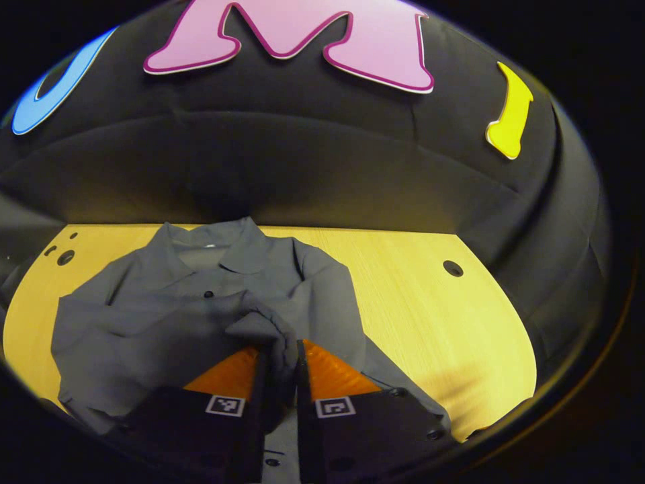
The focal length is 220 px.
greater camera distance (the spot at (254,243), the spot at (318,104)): the spot at (254,243)
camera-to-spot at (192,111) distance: 6.9 inches
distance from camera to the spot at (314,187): 12.5 inches
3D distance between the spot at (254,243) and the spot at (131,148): 10.5 inches
